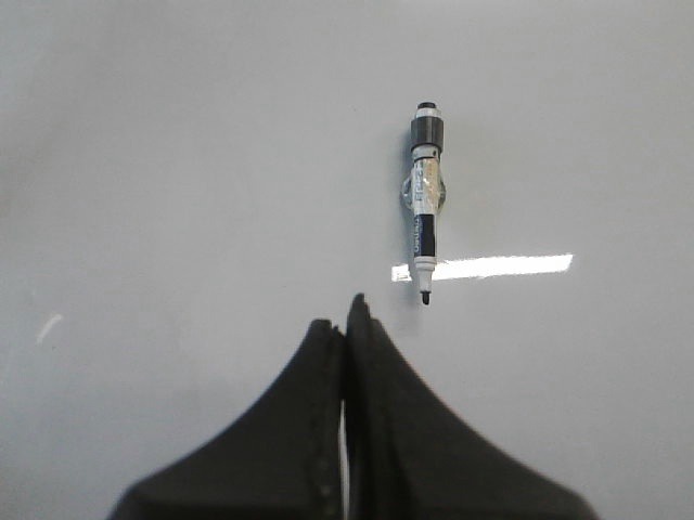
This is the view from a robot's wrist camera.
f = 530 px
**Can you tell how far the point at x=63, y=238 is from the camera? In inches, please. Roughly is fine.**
It's 15 inches away.

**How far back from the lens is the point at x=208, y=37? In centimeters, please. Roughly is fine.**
Roughly 40 centimeters.

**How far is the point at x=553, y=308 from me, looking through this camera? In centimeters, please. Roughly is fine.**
Looks like 36 centimeters.

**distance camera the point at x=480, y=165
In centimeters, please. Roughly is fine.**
The camera is 38 centimeters from the point at x=480, y=165.

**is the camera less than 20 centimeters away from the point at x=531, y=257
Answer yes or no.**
no

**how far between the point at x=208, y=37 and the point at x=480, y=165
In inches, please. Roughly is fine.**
9 inches

